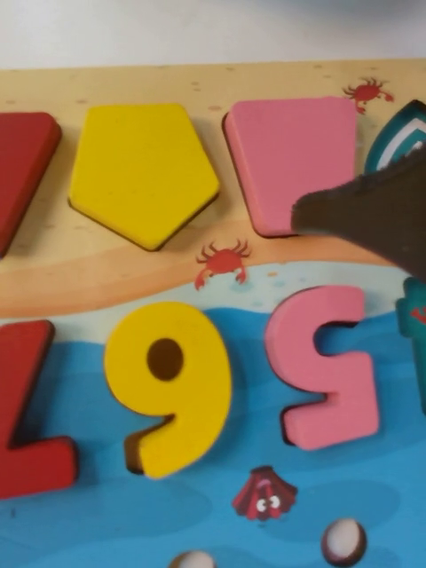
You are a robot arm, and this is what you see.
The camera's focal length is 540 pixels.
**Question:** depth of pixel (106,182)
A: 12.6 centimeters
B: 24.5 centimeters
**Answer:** A

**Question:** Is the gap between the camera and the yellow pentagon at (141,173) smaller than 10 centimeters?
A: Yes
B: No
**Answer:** B

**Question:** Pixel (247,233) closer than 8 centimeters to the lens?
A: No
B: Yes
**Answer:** A

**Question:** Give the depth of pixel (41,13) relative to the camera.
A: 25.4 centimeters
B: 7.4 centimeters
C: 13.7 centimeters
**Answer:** C

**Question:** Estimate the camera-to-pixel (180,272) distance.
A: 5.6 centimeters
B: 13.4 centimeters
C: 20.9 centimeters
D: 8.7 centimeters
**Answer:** B

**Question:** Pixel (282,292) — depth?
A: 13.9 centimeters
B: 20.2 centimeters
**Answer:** A

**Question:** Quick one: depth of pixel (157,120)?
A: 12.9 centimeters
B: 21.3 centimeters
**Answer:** A

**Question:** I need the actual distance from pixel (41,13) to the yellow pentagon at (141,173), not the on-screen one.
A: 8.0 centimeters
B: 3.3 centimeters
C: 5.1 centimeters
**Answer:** C

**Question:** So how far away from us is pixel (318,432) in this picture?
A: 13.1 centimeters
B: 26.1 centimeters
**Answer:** A

